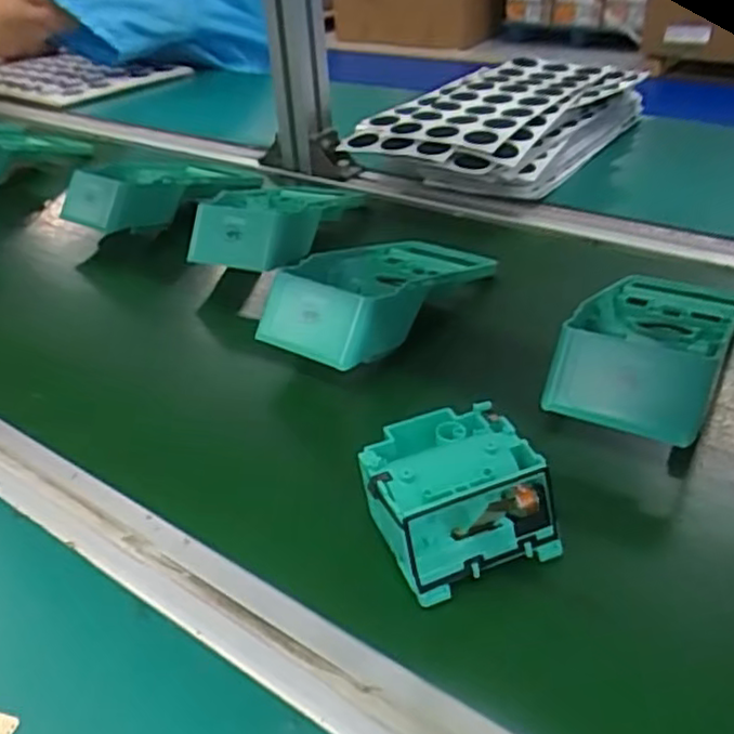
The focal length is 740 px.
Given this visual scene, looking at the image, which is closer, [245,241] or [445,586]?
[445,586]

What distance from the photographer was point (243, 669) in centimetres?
29.9

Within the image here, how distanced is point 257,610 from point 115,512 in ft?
0.330

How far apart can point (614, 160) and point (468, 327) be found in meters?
0.363

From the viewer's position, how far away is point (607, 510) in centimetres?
36.2

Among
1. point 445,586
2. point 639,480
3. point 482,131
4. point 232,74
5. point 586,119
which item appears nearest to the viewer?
point 445,586

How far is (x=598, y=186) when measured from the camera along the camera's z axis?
0.744 m

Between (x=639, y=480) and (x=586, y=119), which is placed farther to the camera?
(x=586, y=119)

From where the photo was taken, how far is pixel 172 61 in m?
1.179

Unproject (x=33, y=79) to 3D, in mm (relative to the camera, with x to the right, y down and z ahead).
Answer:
(-526, -453, 1169)

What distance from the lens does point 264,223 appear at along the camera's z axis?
55.3cm

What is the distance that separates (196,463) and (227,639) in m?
0.207

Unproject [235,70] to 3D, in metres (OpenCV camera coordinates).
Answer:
(-0.210, -0.473, 1.186)

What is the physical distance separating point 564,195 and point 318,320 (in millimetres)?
350

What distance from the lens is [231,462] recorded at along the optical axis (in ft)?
1.576

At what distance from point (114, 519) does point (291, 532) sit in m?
0.123

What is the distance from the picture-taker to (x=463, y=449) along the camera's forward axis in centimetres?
35.3

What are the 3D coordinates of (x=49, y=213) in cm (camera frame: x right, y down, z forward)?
(-32.6, -15.7, 76.1)

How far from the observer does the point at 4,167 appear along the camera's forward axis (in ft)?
2.507

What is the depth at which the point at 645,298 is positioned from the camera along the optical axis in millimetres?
490

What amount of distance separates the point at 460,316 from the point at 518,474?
22.2cm

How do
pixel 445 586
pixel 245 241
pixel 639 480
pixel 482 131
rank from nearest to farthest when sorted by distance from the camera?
1. pixel 445 586
2. pixel 639 480
3. pixel 245 241
4. pixel 482 131

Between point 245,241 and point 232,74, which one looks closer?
point 245,241
